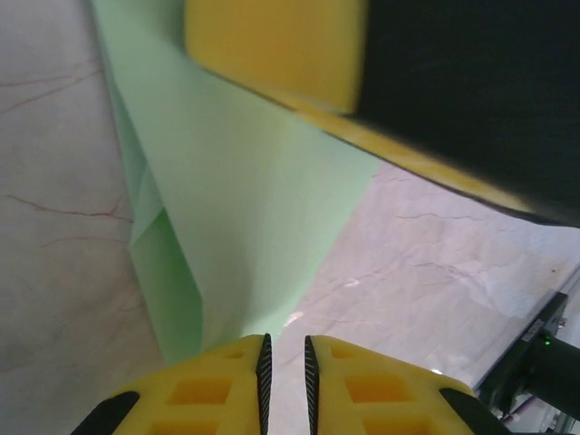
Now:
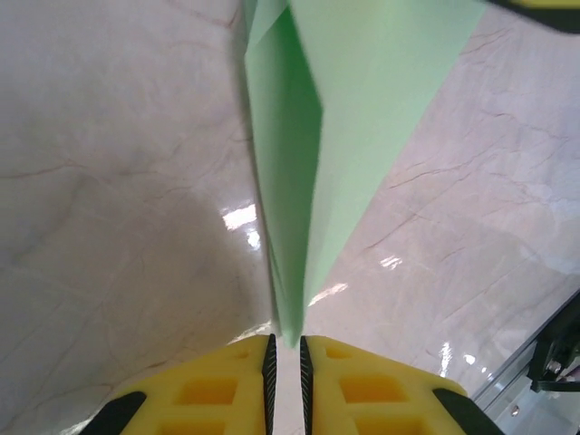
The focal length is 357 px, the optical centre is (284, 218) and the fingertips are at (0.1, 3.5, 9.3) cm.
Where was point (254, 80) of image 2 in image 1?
[139, 262]
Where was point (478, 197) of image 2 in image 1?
[403, 289]
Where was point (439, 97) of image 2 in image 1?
[354, 217]
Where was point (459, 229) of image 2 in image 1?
[386, 321]
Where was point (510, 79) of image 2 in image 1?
[426, 184]
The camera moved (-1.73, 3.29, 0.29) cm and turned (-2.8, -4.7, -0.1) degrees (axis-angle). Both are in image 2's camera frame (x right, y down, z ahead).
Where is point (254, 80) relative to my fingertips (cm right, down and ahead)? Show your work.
Same point in image 1: (139, 262)
Lens distortion: small
With the camera's turn undone = (139, 262) rotated by (2.8, 4.7, 0.1) degrees = (173, 243)
Parallax in y = 243 − 80 = 163 px
Pixels from centre = 243 − 218 = 25 px
Depth = (focal length × move down − pixels from centre × move ahead) / parallax = (357 × 3.29 − 25 × 0.29) / 163 = (1174.53 − 7.25) / 163 = 1167.28 / 163 = 7.2 cm
Right of the camera = (x − centre x) × depth / focal length = (254 − 284) × 7.2 / 357 = -0.6 cm
Down from the camera = (y − centre y) × depth / focal length = (80 − 218) × 7.2 / 357 = -2.8 cm
Offset = (right, down, depth) − fingertips = (-0.6, -2.8, 7.2) − (0.1, 3.5, 9.3) = (-0.7, -6.3, -2.1) cm
Would closing now pinch that exact spot? no
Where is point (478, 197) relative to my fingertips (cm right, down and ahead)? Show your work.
Same point in image 1: (403, 289)
Lens distortion: small
With the camera's turn undone = (403, 289) rotated by (2.8, 4.7, 0.1) degrees = (435, 273)
Parallax in y = 273 − 197 = 76 px
Pixels from centre = 273 − 218 = 55 px
Depth = (focal length × move down − pixels from centre × move ahead) / parallax = (357 × 3.29 − 55 × 0.29) / 76 = (1174.53 − 15.95) / 76 = 1158.58 / 76 = 15.2 cm
Right of the camera = (x − centre x) × depth / focal length = (478 − 284) × 15.2 / 357 = 8.3 cm
Down from the camera = (y − centre y) × depth / focal length = (197 − 218) × 15.2 / 357 = -0.9 cm
Offset = (right, down, depth) − fingertips = (8.3, -0.9, 15.2) − (0.1, 3.5, 9.3) = (8.2, -4.4, 5.9) cm
Would closing now pinch that exact spot? no
